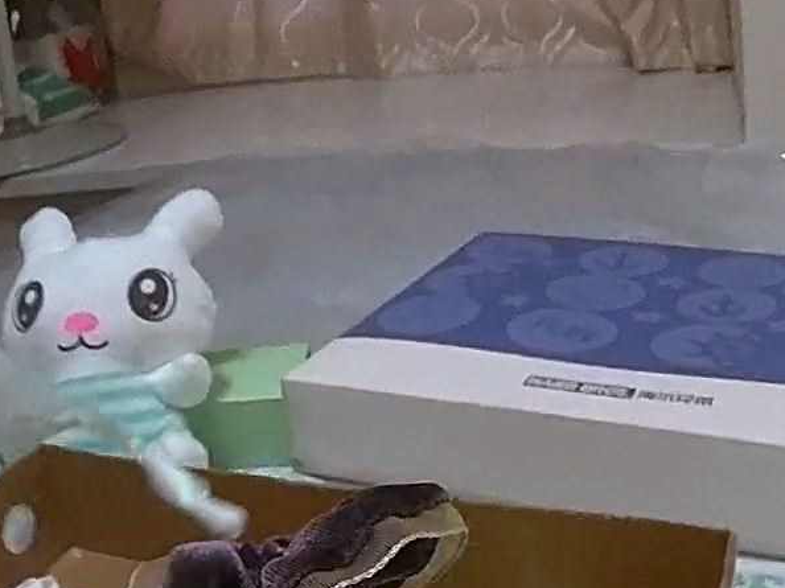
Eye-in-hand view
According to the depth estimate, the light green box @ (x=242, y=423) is 561 millimetres from the camera.
